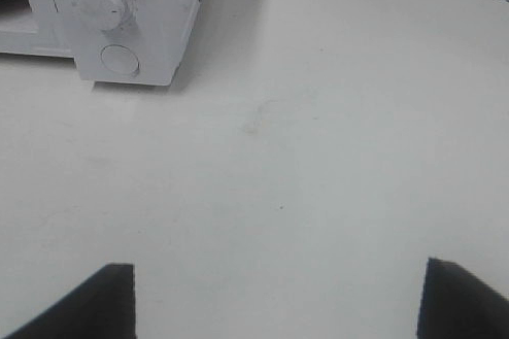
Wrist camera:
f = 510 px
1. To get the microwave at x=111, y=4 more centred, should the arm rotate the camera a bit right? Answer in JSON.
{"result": "no"}
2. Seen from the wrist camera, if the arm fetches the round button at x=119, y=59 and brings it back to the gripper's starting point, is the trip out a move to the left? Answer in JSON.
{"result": "yes"}
